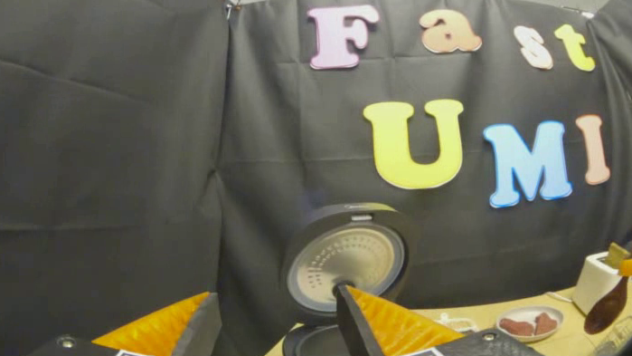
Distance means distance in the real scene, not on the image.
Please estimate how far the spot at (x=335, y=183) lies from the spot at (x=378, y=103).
Around 35.1 cm.
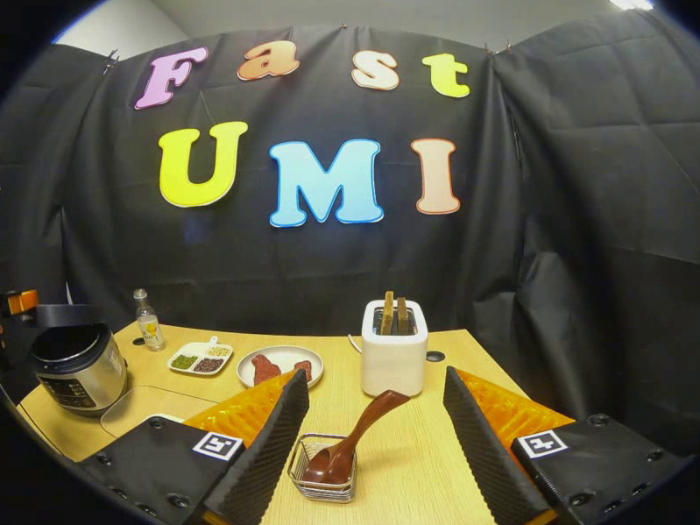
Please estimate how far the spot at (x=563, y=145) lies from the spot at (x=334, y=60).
Around 92.5 cm.
